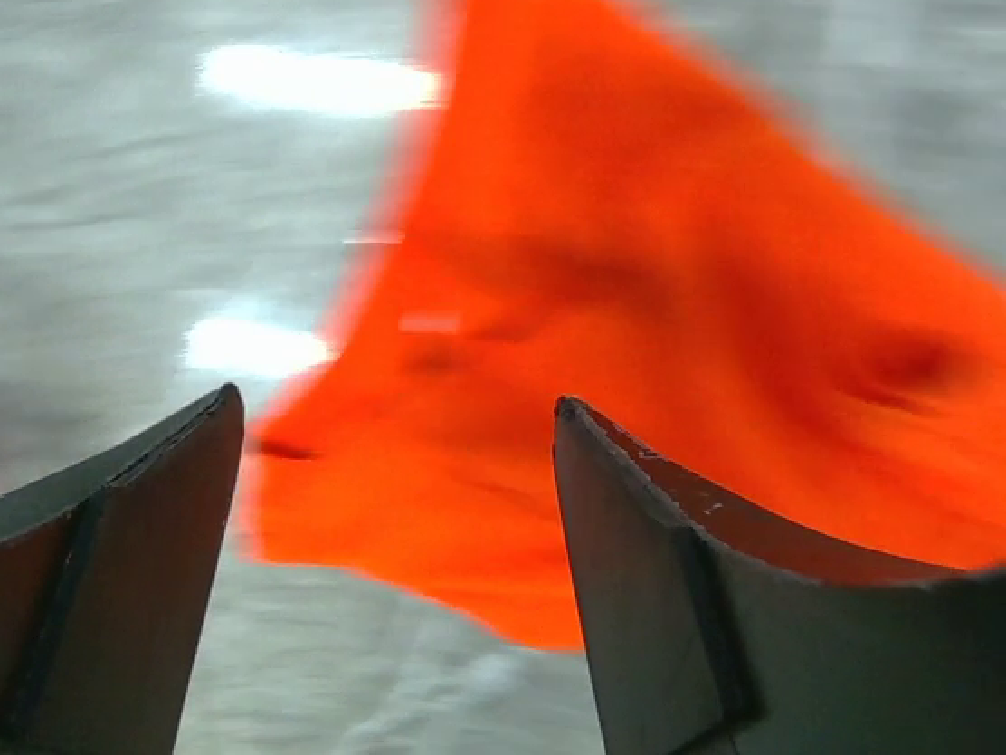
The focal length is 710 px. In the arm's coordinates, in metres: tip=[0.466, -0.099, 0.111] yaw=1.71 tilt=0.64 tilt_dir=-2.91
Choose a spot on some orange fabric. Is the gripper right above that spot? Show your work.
Orange fabric: pixel (626, 239)
Spot straight below the gripper: (428, 307)
Gap right in the image ≈ 0.064 m
Gap up in the image ≈ 0.025 m
Image right, in the arm's axes = (cos(yaw), sin(yaw)) = (cos(1.71), sin(1.71)) = (-0.139, 0.990)
Image up, in the arm's axes = (-sin(yaw), cos(yaw)) = (-0.990, -0.139)
Move = gap right × image right + gap up × image up = 0.064 × (-0.139, 0.990) + 0.025 × (-0.990, -0.139) = (-0.034, 0.060) m
New position = tip + move = (0.466, -0.099) + (-0.034, 0.060) = (0.432, -0.039) m
Length of the move = √((-0.034)² + 0.060²) = 0.069 m
Lined up (within 0.02 m)? 0.069 ≥ 0.02, so no
